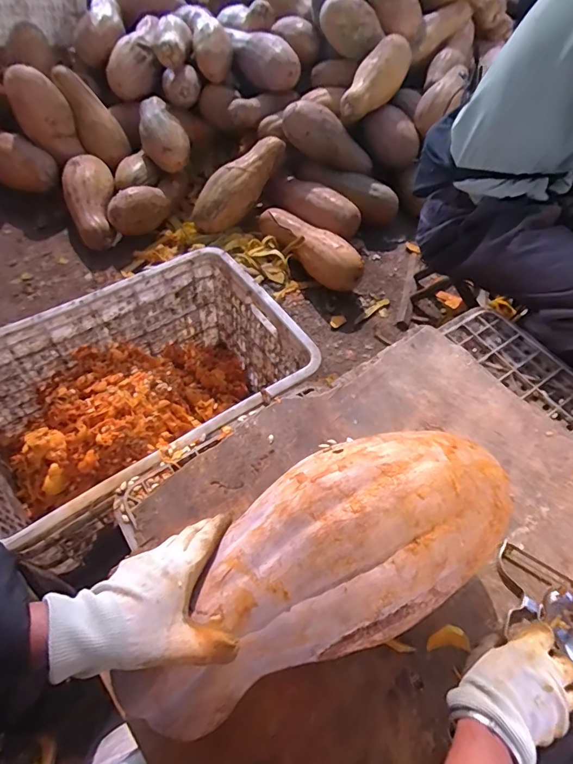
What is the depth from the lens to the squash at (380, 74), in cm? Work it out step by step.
Edges: (407, 41), (343, 122)
Real size across the line of sight ≈ 29.9 cm
Size in pixels = √((407 − 343)² + (122 − 41)²) = 103 px
Focal length ≈ 430 px
Distance = focal length × real size / size in pixels = 430 × 29.9 / 103 = 124.8 cm
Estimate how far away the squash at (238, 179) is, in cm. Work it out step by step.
Edges: (277, 137), (198, 229)
Real size across the line of sight ≈ 34.5 cm
Size in pixels = √((277 − 198)² + (229 − 137)²) = 121 px
Distance = focal length × real size / size in pixels = 430 × 34.5 / 121 = 122.6 cm
